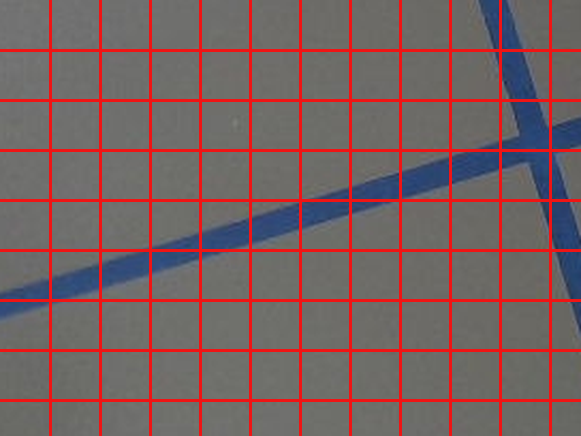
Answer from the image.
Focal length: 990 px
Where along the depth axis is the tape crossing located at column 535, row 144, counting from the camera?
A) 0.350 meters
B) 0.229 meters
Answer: A
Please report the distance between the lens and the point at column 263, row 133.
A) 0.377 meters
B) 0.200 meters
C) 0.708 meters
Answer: A
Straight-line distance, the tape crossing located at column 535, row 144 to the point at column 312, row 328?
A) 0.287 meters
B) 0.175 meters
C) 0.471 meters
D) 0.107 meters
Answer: D
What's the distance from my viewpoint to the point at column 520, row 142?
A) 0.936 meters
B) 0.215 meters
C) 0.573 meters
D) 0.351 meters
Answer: D
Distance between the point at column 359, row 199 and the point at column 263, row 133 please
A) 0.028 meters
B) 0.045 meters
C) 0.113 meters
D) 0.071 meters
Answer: B
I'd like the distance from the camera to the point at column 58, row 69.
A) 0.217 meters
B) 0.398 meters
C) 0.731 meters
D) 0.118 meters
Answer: B
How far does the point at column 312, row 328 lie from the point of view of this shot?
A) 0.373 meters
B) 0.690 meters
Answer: A
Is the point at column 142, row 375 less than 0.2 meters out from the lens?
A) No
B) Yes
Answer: A
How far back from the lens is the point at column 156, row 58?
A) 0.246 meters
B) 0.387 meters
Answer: B
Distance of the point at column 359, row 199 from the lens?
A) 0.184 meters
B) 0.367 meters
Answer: B
